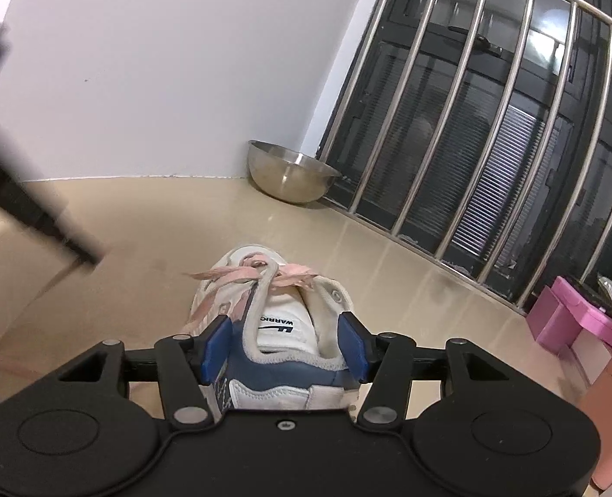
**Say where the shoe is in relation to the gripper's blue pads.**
The shoe is between the gripper's two blue pads.

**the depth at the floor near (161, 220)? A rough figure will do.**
351 mm

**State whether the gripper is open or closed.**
Partly open, around a shoe

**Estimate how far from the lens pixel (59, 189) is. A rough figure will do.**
333 mm

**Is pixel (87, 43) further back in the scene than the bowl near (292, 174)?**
No

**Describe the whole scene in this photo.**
A black gripper with blue pads is at a white and navy shoe with pink laces on a shiny beige floor. Behind it, a metal bowl sits near a pale wall, and a dark door with metal bars in front stands to the right. A pink object is at the right edge, and a blurry dark object pokes in from the left.

